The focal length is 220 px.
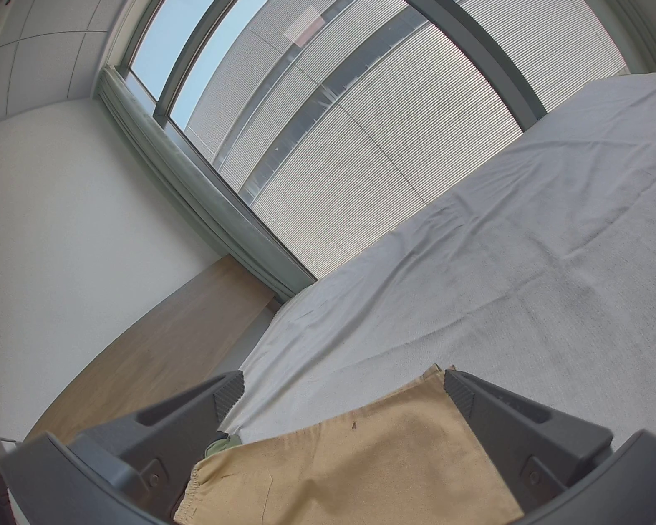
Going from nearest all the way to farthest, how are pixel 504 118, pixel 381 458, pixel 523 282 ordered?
pixel 381 458
pixel 523 282
pixel 504 118

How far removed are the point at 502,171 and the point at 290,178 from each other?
94.1 cm

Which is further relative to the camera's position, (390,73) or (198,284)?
(198,284)

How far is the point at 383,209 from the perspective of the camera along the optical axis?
1.003 m

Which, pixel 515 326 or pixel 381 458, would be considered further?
pixel 515 326

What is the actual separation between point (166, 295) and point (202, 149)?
90.8 centimetres

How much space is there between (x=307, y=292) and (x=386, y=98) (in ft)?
3.286

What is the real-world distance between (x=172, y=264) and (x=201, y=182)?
0.480 m

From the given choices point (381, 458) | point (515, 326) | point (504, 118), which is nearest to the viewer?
point (381, 458)

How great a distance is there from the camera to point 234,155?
3.720ft

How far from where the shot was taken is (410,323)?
0.327 meters

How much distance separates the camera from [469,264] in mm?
320

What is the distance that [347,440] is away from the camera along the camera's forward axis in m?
0.198

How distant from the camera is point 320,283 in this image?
1.064 m

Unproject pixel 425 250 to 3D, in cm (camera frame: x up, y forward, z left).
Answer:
(2.9, 49.1, -23.5)

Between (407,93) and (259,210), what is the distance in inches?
38.30

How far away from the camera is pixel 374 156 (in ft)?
2.979

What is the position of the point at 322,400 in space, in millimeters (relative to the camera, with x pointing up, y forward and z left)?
(-236, 335, 12)

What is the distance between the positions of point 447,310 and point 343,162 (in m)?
0.875

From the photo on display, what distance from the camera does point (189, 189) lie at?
3.610ft

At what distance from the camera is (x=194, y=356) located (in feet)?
2.737

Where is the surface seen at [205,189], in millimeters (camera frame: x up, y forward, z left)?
(404, 1094, 688)

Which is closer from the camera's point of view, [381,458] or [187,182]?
[381,458]
